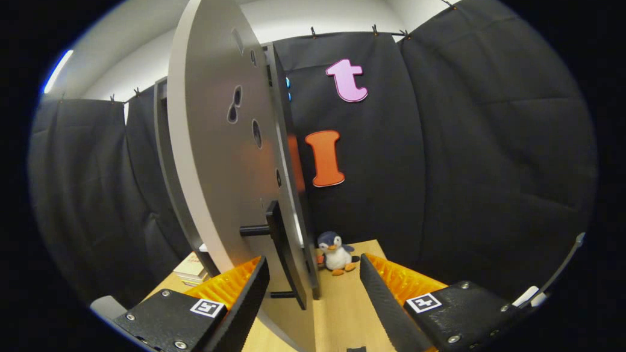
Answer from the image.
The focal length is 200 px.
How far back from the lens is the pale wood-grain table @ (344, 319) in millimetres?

444 millimetres

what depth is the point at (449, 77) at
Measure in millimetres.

654 millimetres

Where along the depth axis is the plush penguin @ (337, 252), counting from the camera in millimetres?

703 millimetres

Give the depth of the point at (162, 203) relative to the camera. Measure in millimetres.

947 millimetres

